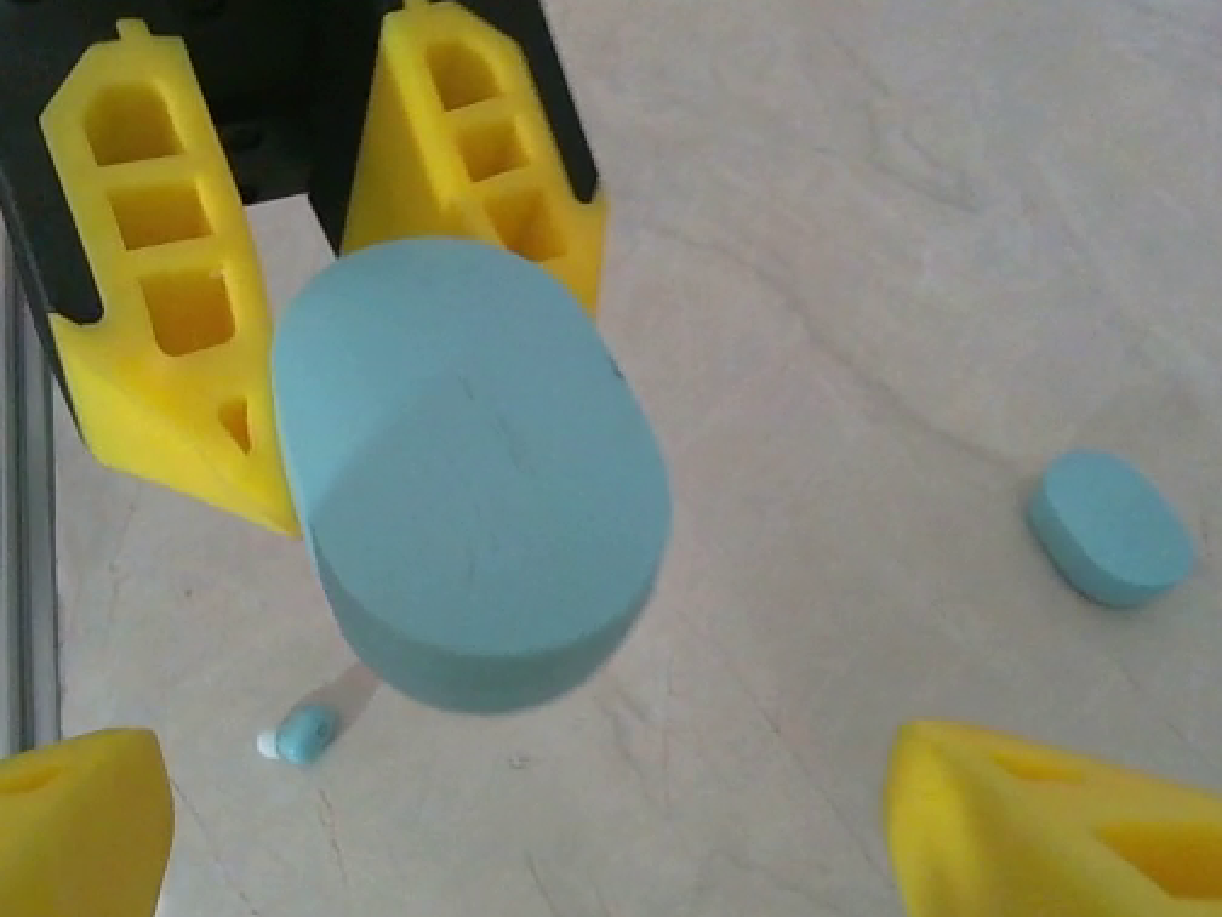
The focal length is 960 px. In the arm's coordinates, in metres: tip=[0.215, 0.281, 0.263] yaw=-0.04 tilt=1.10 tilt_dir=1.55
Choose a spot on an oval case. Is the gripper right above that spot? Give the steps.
Oval case: at (1106, 527)
Going straight down, the gripper lands: below the picture
Offset right in the picture ~ 0.213 m
Offset up in the picture ~ 0.151 m
Picture right, in the arm's axes = (cos(yaw), sin(yaw)) = (cos(-0.04), sin(-0.04)) = (0.999, -0.040)
Picture up, in the arm's axes = (-sin(yaw), cos(yaw)) = (0.040, 0.999)
Move = offset right * picture right + offset up * picture up = 0.213 * (0.999, -0.040) + 0.151 * (0.040, 0.999) = (0.219, 0.142) m
Target = tip + move = (0.215, 0.281) + (0.219, 0.142) = (0.434, 0.423) m
Length of the move = sqrt(0.219**2 + 0.142**2) = 0.261 m
Lined up (within 0.02 m)? 0.261 >= 0.02, so no
